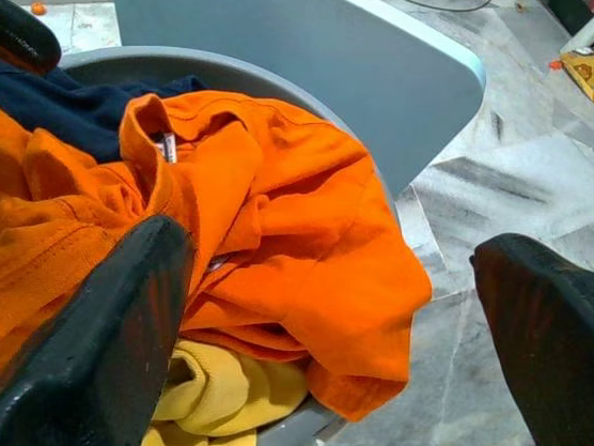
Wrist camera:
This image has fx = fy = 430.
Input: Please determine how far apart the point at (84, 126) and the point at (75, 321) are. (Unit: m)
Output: 0.249
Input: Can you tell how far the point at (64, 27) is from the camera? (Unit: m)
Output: 1.152
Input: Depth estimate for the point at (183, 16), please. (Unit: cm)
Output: 42.0
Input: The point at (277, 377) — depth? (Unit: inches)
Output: 9.3
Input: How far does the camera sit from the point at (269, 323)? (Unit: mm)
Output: 227
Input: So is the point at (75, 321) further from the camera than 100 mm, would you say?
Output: no
